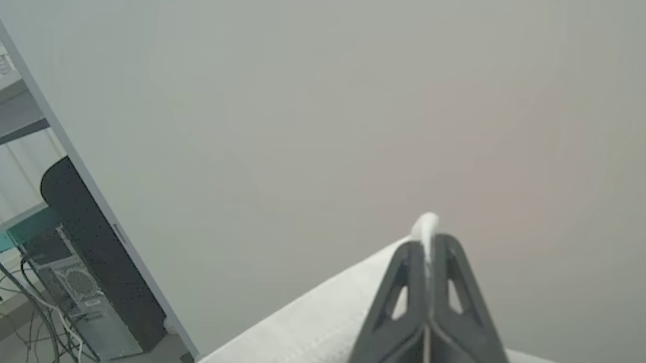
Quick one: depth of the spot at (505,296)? Approximately 52.0 cm.
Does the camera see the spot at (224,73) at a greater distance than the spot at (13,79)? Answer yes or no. No.
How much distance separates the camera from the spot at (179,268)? Approximately 75.8 cm.
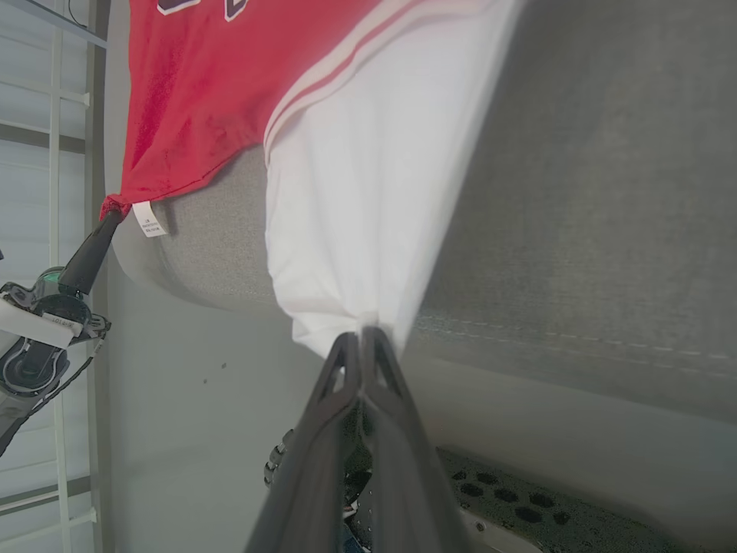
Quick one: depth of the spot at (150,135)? Approximately 29.8 cm.
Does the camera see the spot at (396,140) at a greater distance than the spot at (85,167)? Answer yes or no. No.
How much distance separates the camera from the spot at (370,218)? Approximately 12.7 cm.
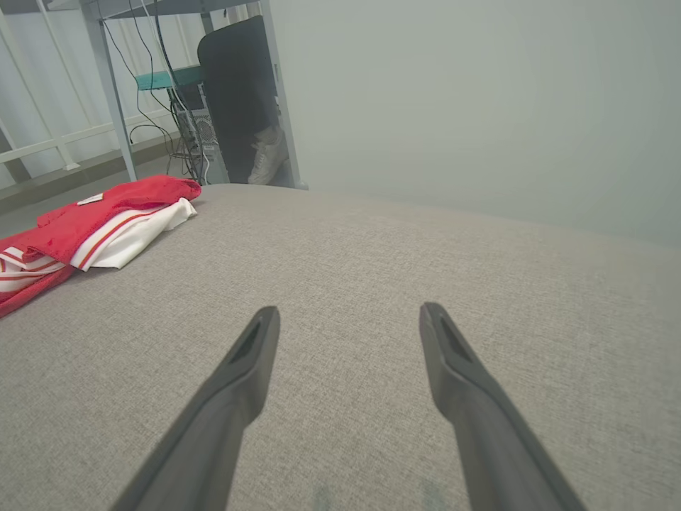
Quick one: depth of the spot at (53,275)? Approximately 33.2 cm.
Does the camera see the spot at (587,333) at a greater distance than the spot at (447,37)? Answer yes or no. No.
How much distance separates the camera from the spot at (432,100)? Approximately 61.4 cm.
